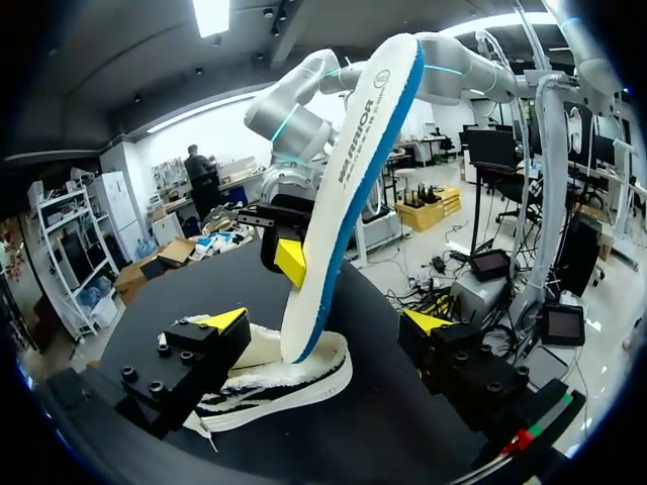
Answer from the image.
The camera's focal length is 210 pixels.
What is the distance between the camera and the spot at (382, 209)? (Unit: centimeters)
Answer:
The camera is 192.8 cm from the spot at (382, 209).
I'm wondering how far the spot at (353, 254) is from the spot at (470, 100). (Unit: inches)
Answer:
It's about 294.3 in.
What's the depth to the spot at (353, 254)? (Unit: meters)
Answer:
Its depth is about 1.819 m.
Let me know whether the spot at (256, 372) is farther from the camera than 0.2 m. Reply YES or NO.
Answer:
YES
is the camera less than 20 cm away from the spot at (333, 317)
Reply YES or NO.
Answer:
NO
